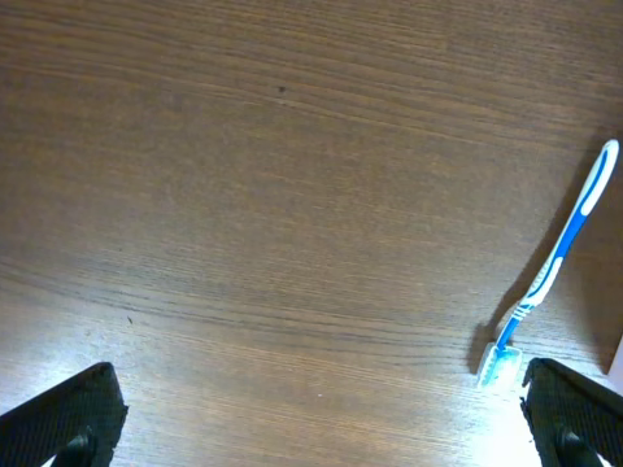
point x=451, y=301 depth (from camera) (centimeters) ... 29.7
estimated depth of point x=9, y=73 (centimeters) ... 29.0
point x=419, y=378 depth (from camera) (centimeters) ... 31.4
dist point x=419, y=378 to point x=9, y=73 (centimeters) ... 35.9
